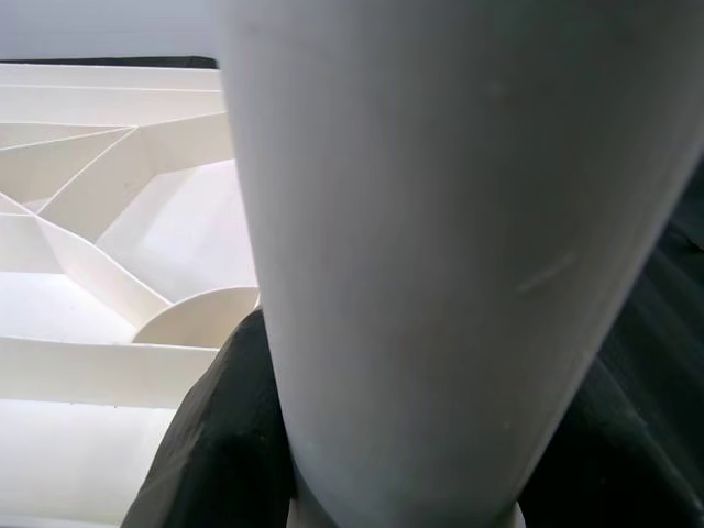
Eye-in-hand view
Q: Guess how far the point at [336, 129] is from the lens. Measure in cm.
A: 4.6 cm
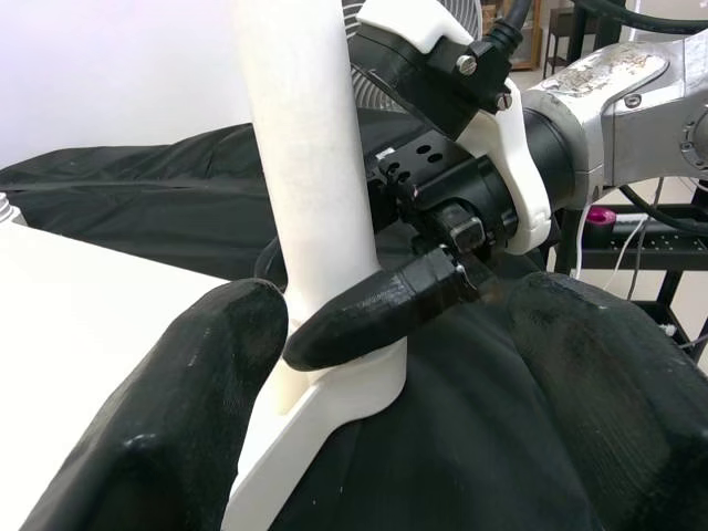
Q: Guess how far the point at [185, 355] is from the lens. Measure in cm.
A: 6.5 cm
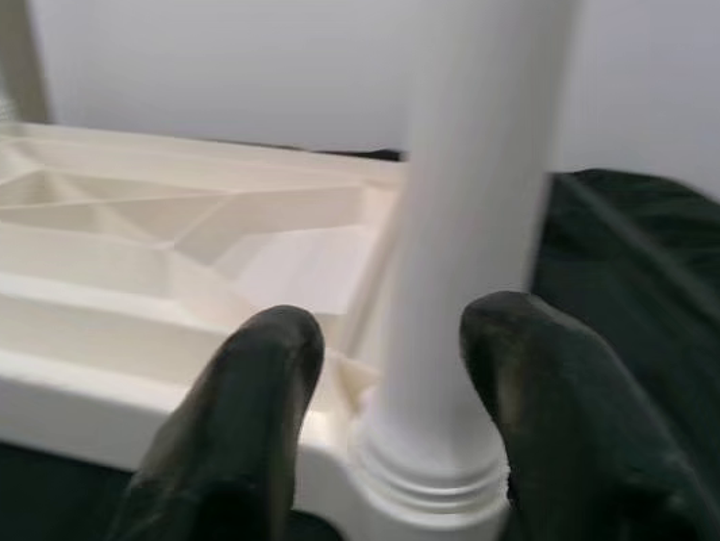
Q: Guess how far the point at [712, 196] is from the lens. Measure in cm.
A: 55.9 cm
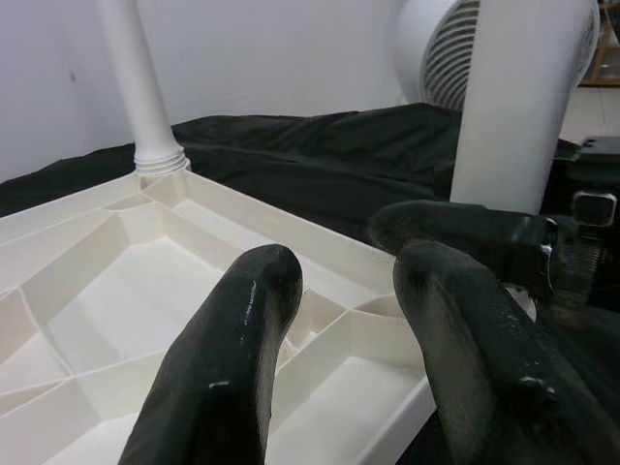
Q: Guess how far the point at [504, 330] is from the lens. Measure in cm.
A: 6.1 cm
